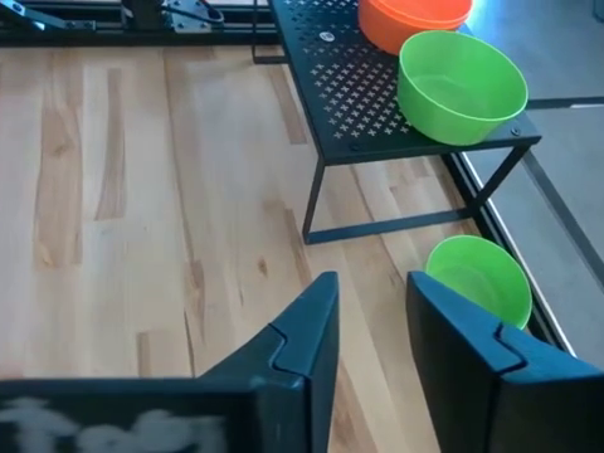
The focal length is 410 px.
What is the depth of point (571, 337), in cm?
143.6
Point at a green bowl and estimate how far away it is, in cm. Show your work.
Location: (461, 82)
Endpoints: (398, 84), (527, 94)
Span in pixels = sqrt((527 - 398)**2 + (94 - 84)**2) = 129 px
True span ~ 11.7 cm
Depth = focal length * true span / span in pixels = 410 * 11.7 / 129 = 37.2 cm
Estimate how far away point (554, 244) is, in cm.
165.5
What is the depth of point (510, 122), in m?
0.409
